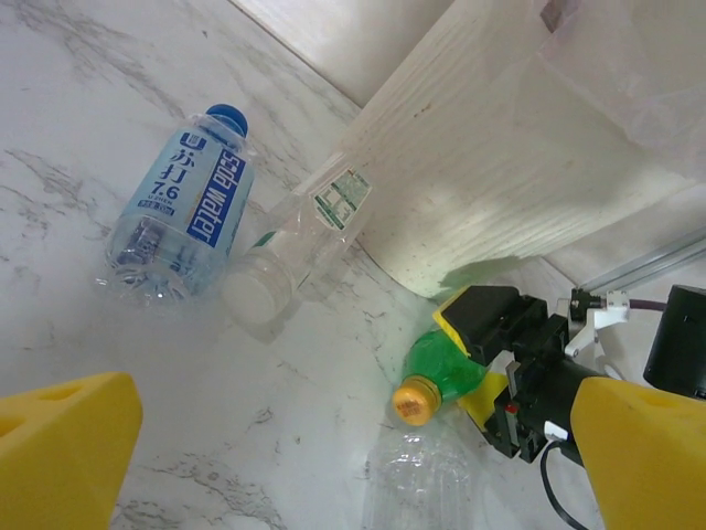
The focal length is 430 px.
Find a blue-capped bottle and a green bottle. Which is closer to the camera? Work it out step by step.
Blue-capped bottle: pixel (170, 243), depth ≈ 20.7 cm
Green bottle: pixel (439, 374), depth ≈ 31.7 cm
Comparison: 20.7 < 31.7
Closer to the camera: blue-capped bottle
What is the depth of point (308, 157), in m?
0.426
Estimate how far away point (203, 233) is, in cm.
22.1
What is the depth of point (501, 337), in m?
0.300
